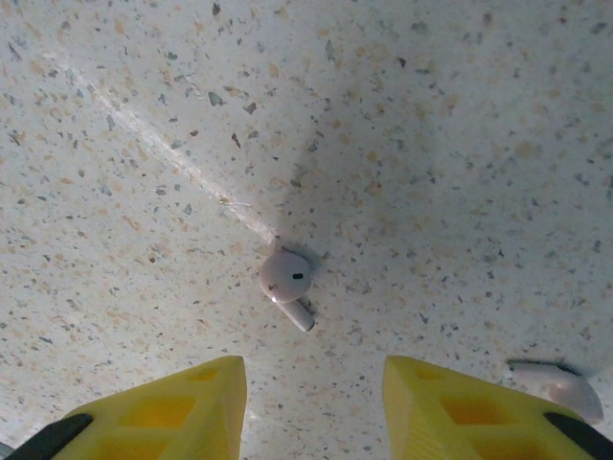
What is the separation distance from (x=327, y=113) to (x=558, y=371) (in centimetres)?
12.1

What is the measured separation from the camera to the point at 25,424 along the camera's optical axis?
18.9 cm

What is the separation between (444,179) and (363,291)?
0.046 m

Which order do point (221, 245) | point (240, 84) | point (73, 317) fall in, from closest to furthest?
point (240, 84) < point (221, 245) < point (73, 317)

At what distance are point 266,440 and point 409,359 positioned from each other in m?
0.121

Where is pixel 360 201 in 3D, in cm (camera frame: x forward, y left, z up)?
(11.1, -1.6, 1.0)

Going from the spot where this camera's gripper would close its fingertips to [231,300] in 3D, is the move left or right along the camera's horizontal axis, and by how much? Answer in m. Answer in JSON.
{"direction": "left", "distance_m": 0.029}

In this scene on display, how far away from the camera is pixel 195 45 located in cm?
9.5

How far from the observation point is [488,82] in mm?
92

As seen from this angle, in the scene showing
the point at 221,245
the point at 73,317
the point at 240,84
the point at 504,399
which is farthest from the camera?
the point at 73,317

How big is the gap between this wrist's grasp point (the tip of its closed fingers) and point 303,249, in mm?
41

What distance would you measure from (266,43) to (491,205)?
7.6 cm

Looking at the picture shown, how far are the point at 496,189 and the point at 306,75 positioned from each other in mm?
61

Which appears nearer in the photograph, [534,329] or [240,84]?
[240,84]

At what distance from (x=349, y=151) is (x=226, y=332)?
0.274 feet

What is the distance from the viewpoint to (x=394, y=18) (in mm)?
88

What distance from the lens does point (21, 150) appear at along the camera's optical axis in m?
0.114

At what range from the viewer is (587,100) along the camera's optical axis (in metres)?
0.092

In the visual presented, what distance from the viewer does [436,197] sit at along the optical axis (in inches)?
4.26

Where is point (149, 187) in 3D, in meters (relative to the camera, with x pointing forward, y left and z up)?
(0.116, 0.049, 0.014)

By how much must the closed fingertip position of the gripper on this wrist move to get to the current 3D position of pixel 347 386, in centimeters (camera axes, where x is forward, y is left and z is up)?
(5.8, -1.4, -2.7)

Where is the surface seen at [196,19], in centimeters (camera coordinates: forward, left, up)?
(9.2, 2.7, 5.3)

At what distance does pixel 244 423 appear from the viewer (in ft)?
0.559

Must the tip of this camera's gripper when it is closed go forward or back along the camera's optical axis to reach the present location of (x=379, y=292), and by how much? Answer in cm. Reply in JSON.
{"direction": "forward", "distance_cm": 3.4}

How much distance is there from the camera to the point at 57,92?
0.104m

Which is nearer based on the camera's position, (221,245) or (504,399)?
(504,399)

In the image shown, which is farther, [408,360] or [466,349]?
[466,349]
